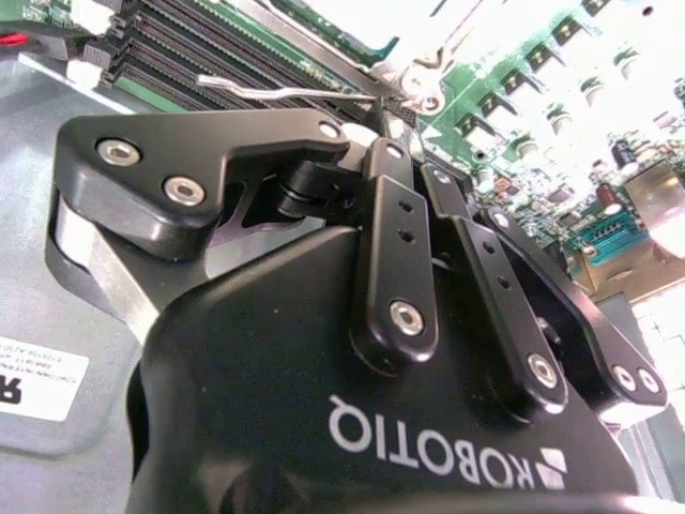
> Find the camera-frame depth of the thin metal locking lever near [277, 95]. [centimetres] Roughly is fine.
15 cm
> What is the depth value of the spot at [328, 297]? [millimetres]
69 mm
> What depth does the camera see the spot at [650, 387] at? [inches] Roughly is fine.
3 in
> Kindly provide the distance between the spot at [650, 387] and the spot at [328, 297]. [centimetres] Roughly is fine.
7 cm
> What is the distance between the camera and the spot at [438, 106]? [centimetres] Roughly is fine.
15 cm
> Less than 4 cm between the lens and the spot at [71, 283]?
no
